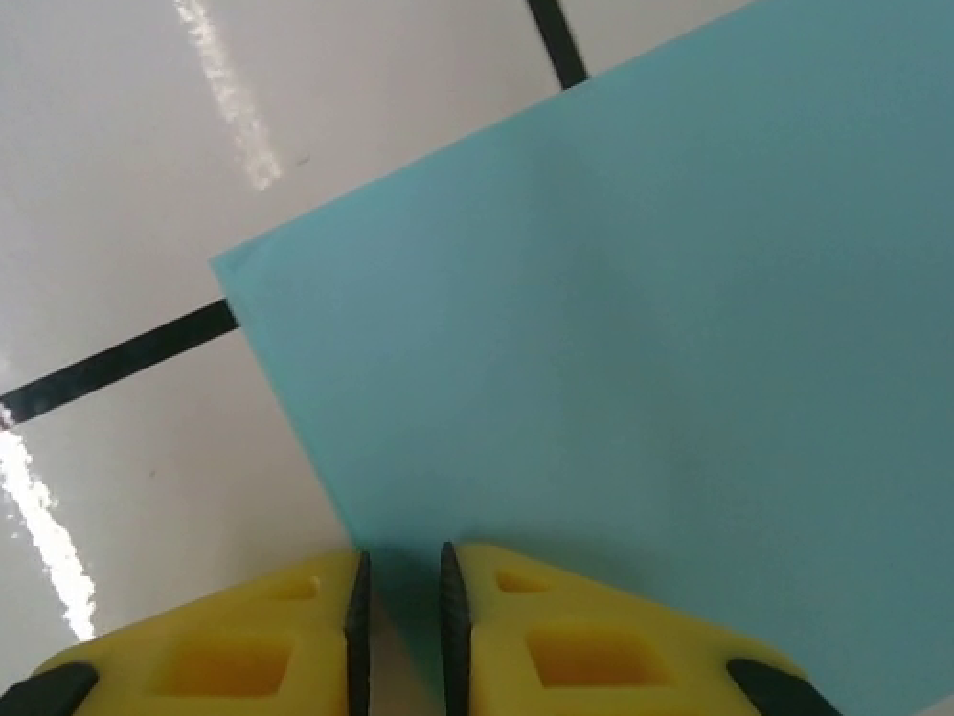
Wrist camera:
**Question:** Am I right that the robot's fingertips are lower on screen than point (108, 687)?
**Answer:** no

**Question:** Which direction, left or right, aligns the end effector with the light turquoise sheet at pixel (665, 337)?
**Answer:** right

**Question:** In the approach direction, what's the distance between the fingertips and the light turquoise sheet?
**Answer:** 0.018 m

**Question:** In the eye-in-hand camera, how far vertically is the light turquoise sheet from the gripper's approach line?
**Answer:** up: 0.025 m

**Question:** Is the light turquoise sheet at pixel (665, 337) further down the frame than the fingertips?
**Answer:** no

